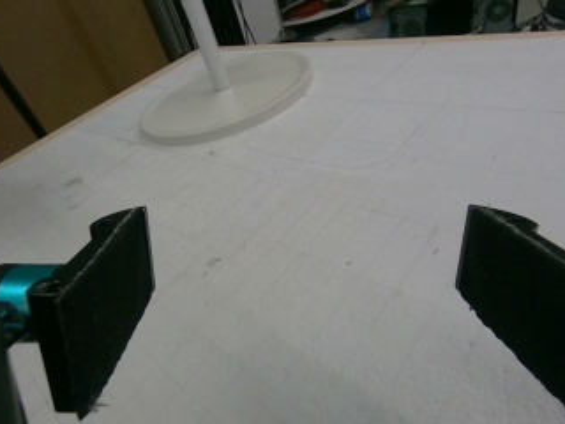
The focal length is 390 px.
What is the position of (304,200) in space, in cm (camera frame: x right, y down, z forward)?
(1.5, -0.8, 26.2)

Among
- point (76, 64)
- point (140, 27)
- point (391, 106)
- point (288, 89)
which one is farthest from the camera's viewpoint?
point (140, 27)

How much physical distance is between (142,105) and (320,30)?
261.6 centimetres

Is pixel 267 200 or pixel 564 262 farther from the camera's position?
pixel 267 200

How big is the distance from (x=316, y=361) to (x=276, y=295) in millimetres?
44

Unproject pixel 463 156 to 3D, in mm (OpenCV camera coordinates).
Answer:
(117, -36, 252)

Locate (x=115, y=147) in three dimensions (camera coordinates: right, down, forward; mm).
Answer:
(-191, -74, 430)

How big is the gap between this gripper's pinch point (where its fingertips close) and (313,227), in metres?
0.127

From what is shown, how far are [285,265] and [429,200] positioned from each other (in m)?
0.093

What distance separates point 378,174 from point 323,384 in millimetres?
147

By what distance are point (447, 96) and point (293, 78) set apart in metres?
0.160

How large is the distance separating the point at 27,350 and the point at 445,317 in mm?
232

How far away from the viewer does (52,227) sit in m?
0.329

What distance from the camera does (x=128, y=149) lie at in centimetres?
41.7

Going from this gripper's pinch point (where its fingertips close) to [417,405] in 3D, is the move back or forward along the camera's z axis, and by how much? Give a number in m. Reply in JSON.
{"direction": "forward", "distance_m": 0.034}

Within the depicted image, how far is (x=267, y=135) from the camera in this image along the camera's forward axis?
1.148ft

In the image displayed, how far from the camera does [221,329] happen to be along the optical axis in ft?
0.646

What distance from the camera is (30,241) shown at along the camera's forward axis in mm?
319

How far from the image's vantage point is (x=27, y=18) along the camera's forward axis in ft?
4.940

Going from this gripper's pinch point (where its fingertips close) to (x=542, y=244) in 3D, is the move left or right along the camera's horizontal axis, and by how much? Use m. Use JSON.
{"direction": "right", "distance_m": 0.046}

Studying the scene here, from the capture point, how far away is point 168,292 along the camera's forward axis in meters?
0.227

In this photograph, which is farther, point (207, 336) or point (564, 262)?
point (207, 336)

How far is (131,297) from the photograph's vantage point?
0.280 feet

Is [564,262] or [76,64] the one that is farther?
[76,64]

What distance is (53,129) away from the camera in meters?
1.701

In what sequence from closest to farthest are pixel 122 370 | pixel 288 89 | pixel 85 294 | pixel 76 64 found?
1. pixel 85 294
2. pixel 122 370
3. pixel 288 89
4. pixel 76 64

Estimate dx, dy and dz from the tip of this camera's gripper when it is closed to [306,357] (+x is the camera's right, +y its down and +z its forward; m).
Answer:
(0.007, 0.059, 0.060)
